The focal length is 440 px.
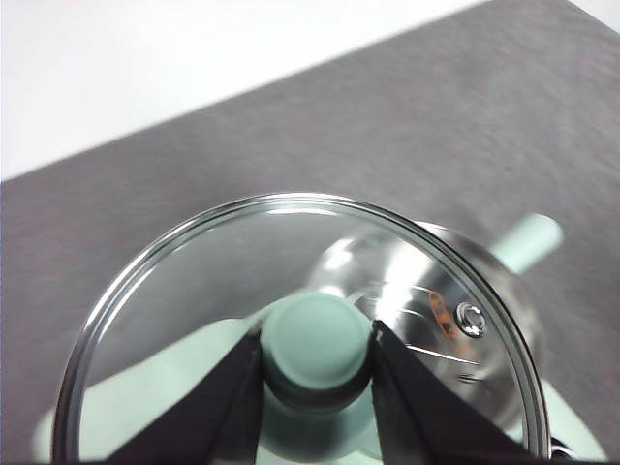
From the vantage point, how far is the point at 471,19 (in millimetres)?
708

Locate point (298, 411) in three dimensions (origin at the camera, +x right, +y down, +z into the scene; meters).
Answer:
(-0.005, 0.044, 0.108)

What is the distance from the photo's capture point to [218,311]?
17.4 cm

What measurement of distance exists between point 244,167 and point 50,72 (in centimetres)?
21.7

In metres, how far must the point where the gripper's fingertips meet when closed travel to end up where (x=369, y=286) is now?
0.07

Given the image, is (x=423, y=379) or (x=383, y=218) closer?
(x=423, y=379)

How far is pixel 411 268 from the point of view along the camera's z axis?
0.18 metres

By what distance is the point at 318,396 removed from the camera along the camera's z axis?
0.342 ft

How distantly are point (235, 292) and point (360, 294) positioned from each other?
0.05 m

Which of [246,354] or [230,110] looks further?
[230,110]

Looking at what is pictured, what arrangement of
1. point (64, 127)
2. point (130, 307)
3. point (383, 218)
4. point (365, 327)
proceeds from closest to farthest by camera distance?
point (365, 327) → point (130, 307) → point (383, 218) → point (64, 127)

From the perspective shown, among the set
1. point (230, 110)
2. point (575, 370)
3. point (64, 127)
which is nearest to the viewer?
point (575, 370)

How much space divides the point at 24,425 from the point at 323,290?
344 mm

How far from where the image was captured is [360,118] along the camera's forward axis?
0.58 meters

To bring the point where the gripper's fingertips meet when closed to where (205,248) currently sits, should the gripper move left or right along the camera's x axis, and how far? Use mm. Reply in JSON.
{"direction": "left", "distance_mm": 45}

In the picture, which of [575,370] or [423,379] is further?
[575,370]

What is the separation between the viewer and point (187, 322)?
169 mm

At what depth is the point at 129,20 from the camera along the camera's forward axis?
0.45 m

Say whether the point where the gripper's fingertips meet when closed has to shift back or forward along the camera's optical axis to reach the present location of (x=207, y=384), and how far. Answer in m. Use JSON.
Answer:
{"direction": "back", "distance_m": 0.034}

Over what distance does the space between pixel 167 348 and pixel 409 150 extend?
45.4 cm

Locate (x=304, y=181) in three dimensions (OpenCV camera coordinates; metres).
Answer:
(-0.015, -0.061, 0.523)

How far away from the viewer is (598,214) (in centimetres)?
51.5

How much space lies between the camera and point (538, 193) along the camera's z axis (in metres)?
0.53

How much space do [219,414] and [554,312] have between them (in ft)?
1.48

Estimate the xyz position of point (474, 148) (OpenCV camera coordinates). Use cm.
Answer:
(20.0, -10.7, 56.3)

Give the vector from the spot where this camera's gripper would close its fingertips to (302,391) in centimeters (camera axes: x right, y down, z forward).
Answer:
(-0.4, 0.8, -1.9)

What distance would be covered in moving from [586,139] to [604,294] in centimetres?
22.6
